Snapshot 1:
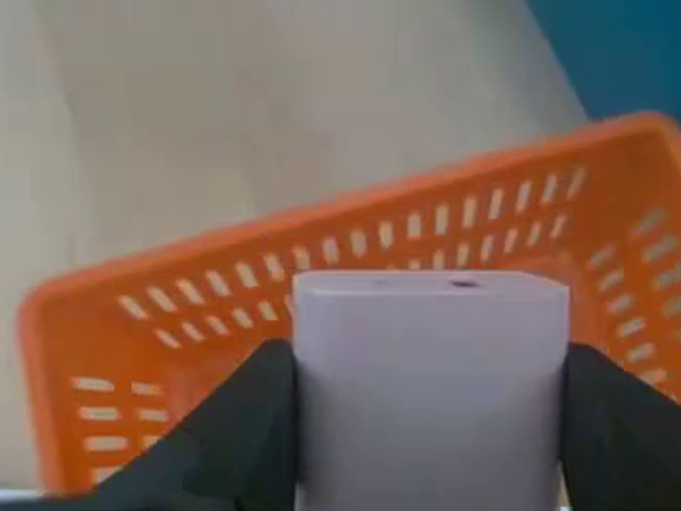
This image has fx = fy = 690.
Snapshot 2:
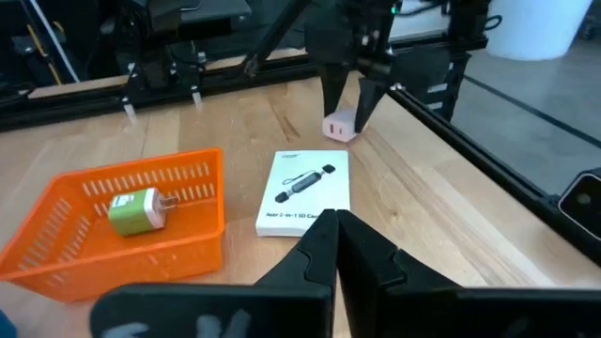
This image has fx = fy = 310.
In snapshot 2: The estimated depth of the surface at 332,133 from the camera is 39.3 centimeters.
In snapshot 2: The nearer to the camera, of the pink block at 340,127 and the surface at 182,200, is the surface at 182,200.
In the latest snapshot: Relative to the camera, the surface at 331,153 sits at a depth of 35.1 centimeters.
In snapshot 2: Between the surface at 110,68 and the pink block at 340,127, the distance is 68.0 centimeters.
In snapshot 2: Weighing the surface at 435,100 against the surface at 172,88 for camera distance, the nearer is the surface at 172,88.
